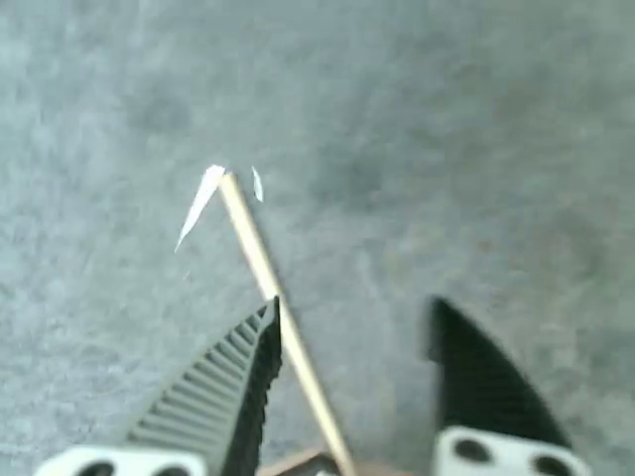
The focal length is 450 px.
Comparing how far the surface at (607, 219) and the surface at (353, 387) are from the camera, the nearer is the surface at (607, 219).
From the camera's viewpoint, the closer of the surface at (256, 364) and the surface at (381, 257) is the surface at (256, 364).
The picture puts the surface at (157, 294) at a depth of 7.0 inches.
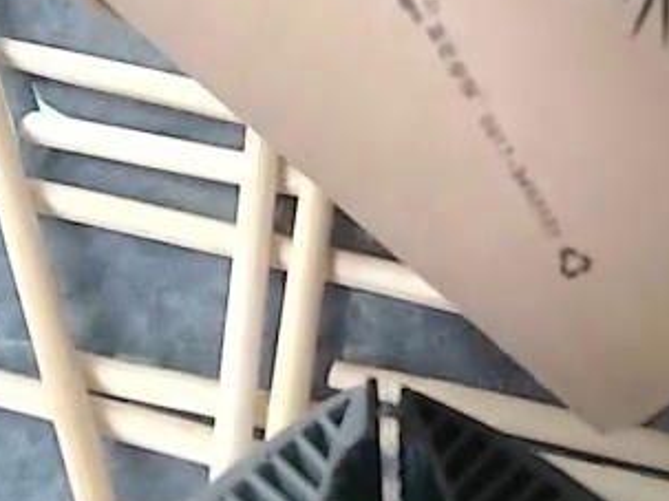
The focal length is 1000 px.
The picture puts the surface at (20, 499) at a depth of 5.6 inches.
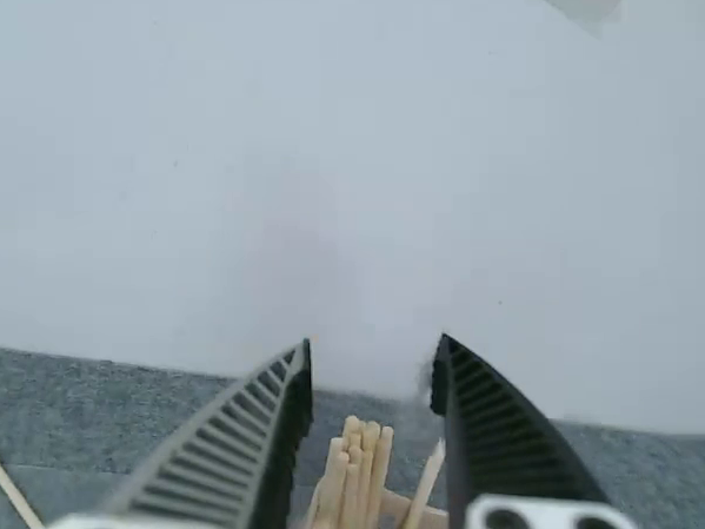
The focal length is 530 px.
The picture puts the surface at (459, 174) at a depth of 15.1 inches.
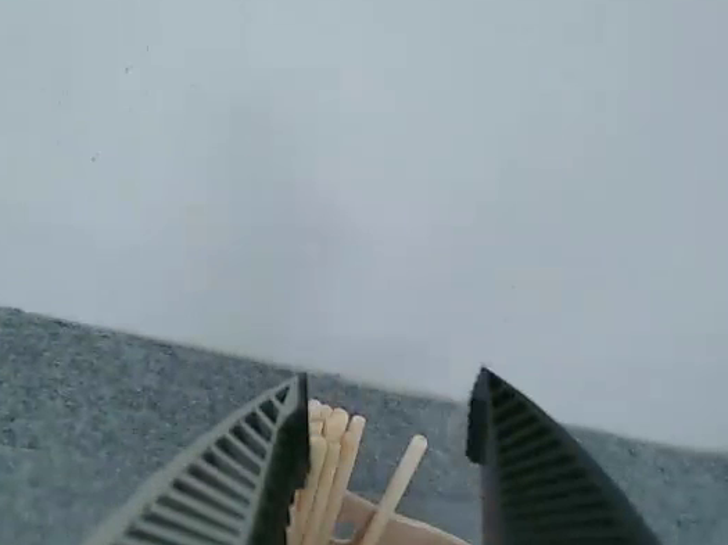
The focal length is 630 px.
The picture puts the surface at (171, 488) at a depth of 3.6 inches.
